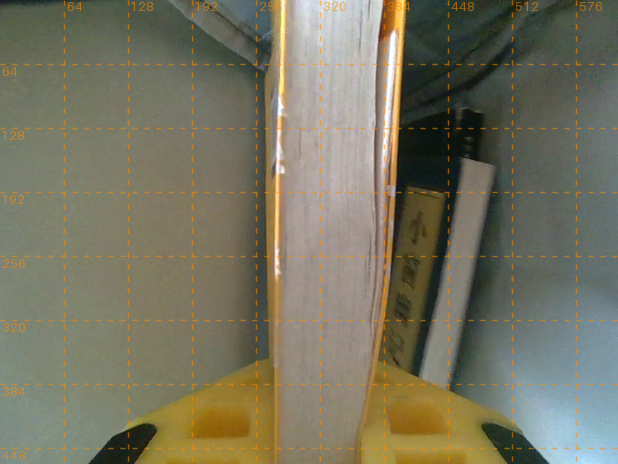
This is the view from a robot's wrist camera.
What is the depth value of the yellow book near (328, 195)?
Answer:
approximately 55 millimetres
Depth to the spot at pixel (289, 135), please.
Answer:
approximately 53 millimetres
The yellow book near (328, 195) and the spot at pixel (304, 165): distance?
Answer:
approximately 5 millimetres
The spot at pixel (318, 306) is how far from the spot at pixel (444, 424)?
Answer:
approximately 34 millimetres
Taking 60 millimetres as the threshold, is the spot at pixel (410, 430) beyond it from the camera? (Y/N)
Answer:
Y
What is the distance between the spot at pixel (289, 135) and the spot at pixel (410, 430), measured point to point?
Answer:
approximately 57 millimetres
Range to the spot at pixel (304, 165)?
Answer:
approximately 54 millimetres
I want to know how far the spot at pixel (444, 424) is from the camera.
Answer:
approximately 68 millimetres
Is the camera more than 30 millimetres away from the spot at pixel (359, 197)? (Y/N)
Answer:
Y
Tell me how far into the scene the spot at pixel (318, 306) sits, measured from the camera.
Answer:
approximately 57 millimetres
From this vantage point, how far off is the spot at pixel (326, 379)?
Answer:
approximately 58 millimetres
